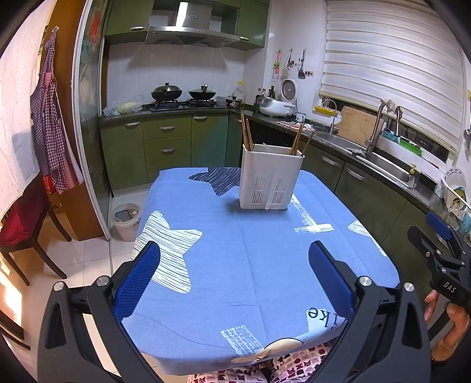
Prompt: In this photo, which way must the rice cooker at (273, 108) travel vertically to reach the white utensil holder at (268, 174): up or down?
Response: down

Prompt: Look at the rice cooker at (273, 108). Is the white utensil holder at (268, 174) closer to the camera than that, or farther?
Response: closer

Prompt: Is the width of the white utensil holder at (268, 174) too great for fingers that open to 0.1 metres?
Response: yes

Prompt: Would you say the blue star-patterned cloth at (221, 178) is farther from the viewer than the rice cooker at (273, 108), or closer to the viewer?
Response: closer

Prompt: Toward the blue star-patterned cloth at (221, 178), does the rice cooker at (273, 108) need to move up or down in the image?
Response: down

